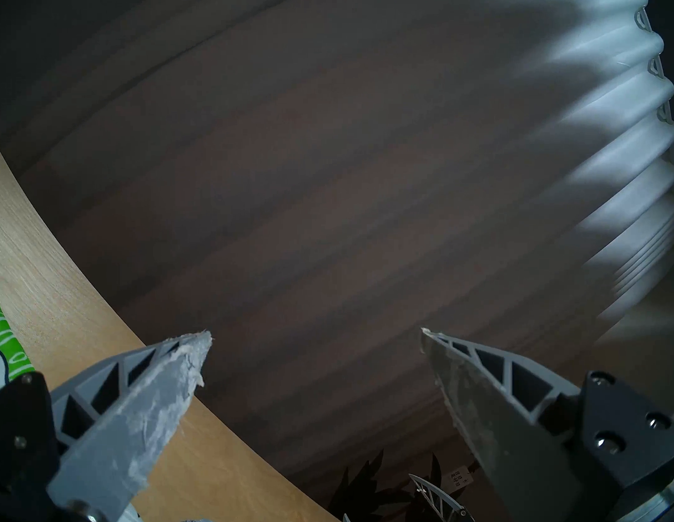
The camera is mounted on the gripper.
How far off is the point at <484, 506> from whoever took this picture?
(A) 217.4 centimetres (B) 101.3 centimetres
B
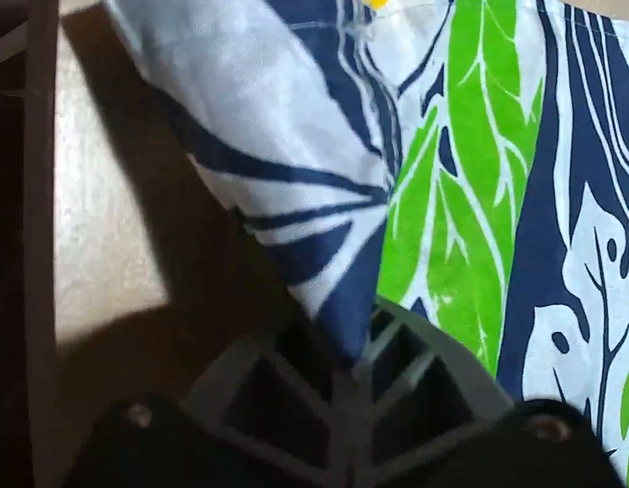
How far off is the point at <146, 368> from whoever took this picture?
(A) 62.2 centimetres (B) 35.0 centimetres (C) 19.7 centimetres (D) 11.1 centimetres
D
